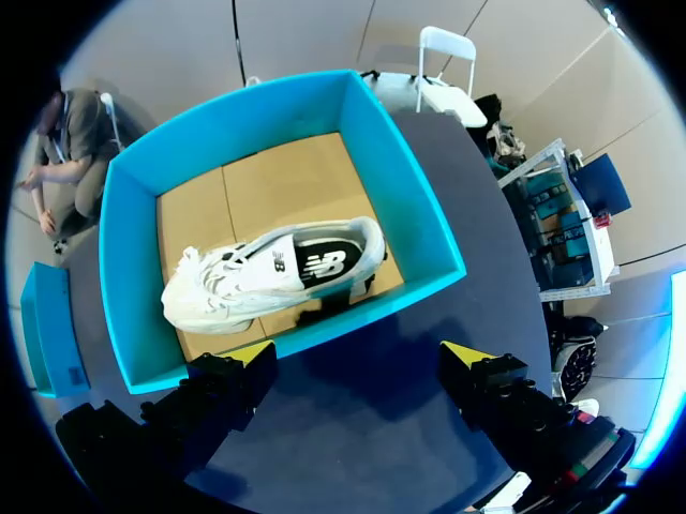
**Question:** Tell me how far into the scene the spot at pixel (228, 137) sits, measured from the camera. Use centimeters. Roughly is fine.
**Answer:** The camera sees the spot at pixel (228, 137) at a depth of 25 cm.

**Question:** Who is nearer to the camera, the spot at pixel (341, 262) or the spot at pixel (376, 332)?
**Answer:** Depth-wise, of the spot at pixel (341, 262) and the spot at pixel (376, 332), the nearer is the spot at pixel (341, 262).

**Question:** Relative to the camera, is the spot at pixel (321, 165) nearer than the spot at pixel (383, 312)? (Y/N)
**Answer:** N

